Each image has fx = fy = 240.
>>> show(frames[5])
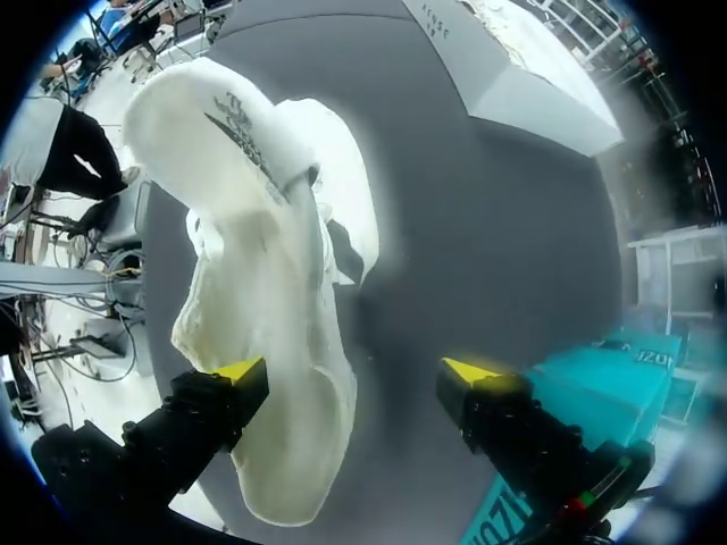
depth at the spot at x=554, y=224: 0.213 m
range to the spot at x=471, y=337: 0.198 m
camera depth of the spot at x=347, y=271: 0.193 m
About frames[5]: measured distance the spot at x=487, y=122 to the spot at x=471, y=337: 0.247 m
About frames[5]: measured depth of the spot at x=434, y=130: 0.207 m
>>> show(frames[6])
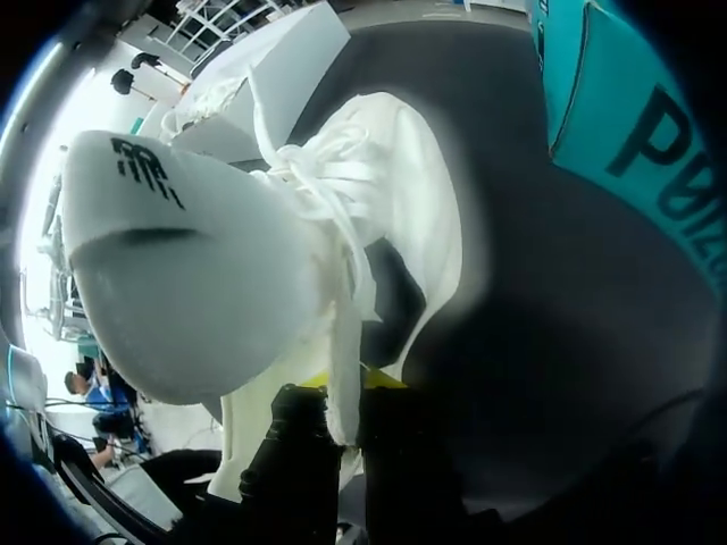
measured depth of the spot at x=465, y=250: 0.163 m
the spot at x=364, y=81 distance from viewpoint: 0.230 m
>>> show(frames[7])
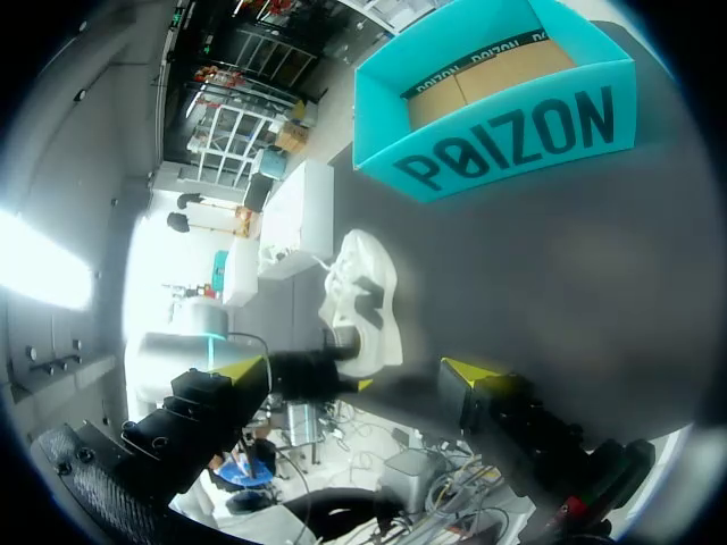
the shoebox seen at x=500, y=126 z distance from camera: 0.188 m
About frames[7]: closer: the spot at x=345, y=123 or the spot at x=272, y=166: The spot at x=345, y=123
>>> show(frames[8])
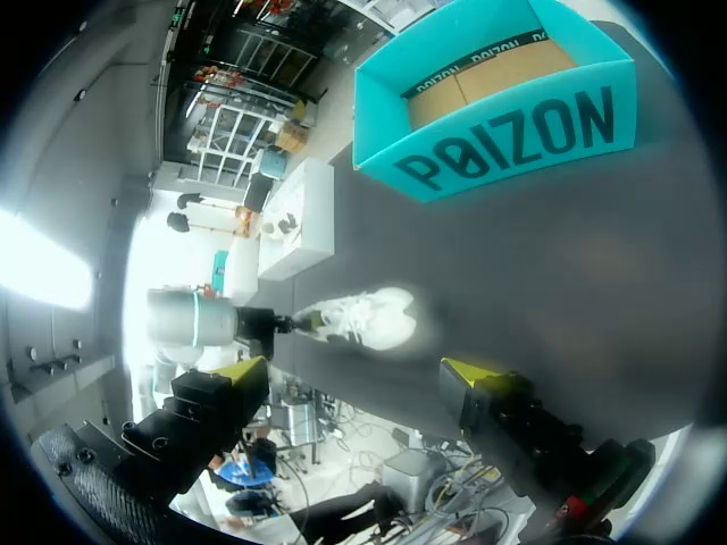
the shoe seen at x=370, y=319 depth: 0.356 m
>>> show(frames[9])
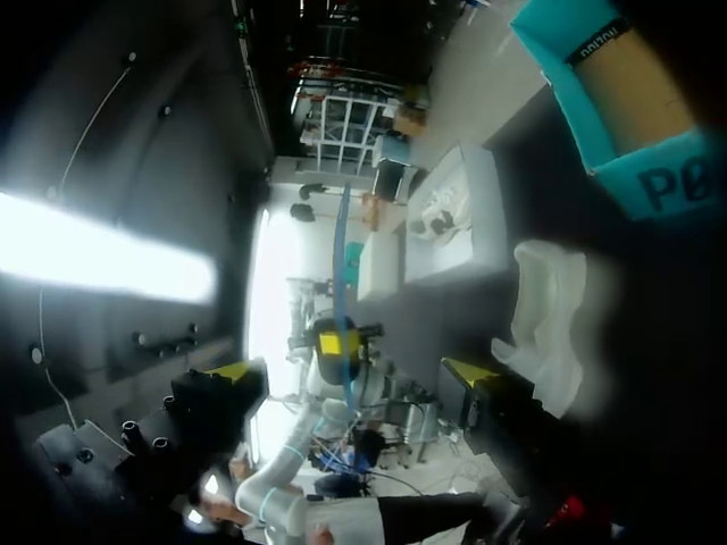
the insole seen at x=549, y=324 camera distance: 0.231 m
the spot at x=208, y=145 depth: 2.768 m
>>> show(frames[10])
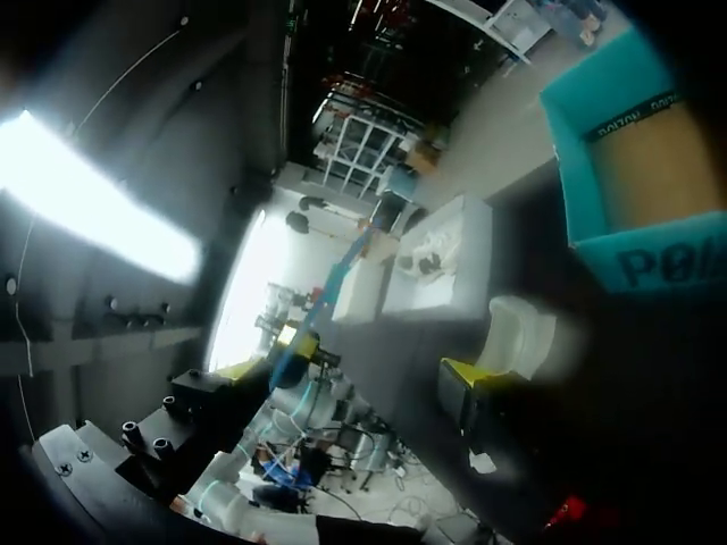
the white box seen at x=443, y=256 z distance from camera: 0.611 m
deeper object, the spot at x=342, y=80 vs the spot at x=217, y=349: The spot at x=217, y=349
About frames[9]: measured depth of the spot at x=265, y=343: 4.251 m
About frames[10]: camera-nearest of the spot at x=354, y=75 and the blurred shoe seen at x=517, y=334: The blurred shoe seen at x=517, y=334
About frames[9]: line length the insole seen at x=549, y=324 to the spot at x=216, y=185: 4.402 m
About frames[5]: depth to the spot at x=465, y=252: 0.202 m
